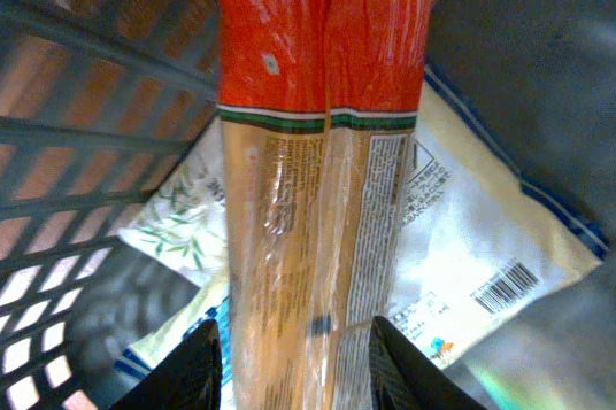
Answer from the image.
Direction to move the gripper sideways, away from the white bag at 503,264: left.
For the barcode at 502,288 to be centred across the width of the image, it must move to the left.
